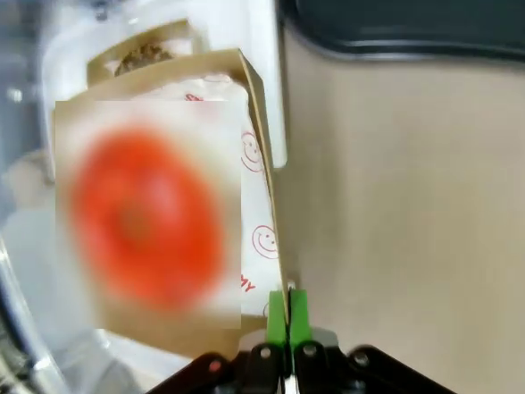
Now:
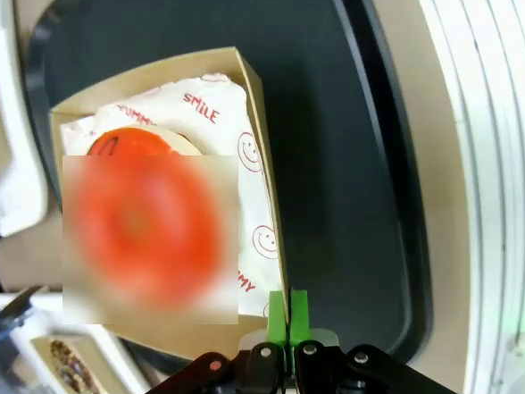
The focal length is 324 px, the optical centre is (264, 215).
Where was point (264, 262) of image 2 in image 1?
moved
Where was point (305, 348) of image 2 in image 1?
on the gripper
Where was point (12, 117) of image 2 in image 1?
out of view
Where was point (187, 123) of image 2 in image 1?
moved
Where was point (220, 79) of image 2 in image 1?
moved
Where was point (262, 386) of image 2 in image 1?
on the gripper
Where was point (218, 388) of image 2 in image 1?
on the gripper
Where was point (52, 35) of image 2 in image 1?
out of view
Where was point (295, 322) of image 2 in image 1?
on the gripper
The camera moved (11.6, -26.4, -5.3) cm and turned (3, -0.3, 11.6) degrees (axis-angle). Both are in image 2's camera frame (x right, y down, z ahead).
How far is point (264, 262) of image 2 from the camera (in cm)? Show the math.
Match in image 1: it moved, so can't triangulate
Depth by eye ≈ 14.6 cm
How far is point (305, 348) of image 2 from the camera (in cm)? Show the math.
Match in image 1: it moves with the camera, so can't triangulate
Depth by eye ≈ 10.1 cm
